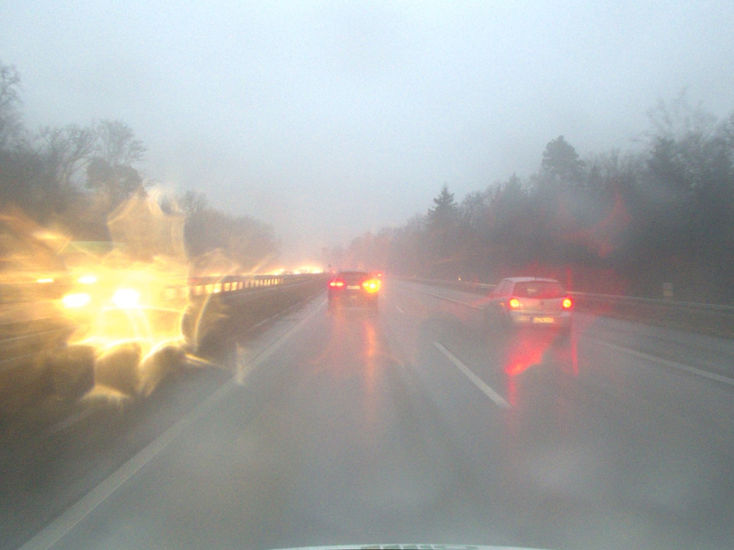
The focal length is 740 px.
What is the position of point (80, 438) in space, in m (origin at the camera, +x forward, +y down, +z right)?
(6.95, 1.45, -2.67)

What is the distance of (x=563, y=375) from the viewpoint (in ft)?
52.6

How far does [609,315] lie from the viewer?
52.2 feet

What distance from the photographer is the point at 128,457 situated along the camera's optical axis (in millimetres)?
6169

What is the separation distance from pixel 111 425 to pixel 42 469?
4.81ft

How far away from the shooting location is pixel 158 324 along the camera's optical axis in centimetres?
1289

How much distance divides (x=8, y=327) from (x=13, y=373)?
0.66m

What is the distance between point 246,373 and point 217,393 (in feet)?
6.30

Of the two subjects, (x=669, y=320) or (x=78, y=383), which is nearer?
(x=78, y=383)

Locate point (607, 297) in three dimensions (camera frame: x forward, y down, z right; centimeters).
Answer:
(1599, 46, 522)

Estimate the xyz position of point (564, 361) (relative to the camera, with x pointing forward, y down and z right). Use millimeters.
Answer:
(16003, 1784, 4282)

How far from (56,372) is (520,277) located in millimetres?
10452

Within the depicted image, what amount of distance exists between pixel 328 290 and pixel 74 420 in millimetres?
18699

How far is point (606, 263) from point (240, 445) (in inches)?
456

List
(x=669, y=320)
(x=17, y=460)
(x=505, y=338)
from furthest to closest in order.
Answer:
(x=669, y=320) → (x=505, y=338) → (x=17, y=460)

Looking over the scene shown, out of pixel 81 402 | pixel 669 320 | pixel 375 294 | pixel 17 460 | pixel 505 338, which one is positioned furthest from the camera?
pixel 375 294

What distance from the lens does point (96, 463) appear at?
596 centimetres

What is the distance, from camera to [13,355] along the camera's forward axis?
8.02m

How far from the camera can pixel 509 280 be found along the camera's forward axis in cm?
1622

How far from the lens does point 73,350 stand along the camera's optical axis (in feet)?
28.7

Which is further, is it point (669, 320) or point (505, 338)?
point (669, 320)

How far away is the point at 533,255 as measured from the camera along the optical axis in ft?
53.5

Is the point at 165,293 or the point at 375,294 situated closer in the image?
the point at 165,293
